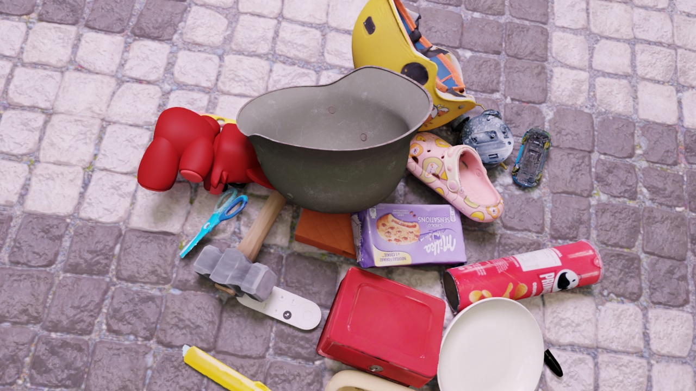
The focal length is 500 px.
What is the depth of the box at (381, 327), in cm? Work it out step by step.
Opposite edges: (330, 308), (440, 349)
Actual size across the view: about 16.6 cm
Apparent size = sqrt((440 - 330)^2 + (349 - 308)^2) = 117 px
Depth = focal length * actual size / apparent size = 500 * 16.6 / 117 = 70.9 cm
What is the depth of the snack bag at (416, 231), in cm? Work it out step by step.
Opposite edges: (353, 237), (462, 231)
Actual size across the view: about 16.4 cm
Apparent size = sqrt((462 - 353)^2 + (237 - 231)^2) = 109 px
Depth = focal length * actual size / apparent size = 500 * 16.4 / 109 = 75.2 cm
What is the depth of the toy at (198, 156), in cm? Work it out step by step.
Opposite edges: (137, 180), (274, 188)
Actual size across the view: about 20.8 cm
Apparent size = sqrt((274 - 137)^2 + (188 - 180)^2) = 137 px
Depth = focal length * actual size / apparent size = 500 * 20.8 / 137 = 75.9 cm
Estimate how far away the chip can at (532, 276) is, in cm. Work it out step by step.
Opposite edges: (443, 292), (601, 258)
Actual size across the view: about 24.8 cm
Apparent size = sqrt((601 - 443)^2 + (292 - 258)^2) = 162 px
Depth = focal length * actual size / apparent size = 500 * 24.8 / 162 = 76.5 cm
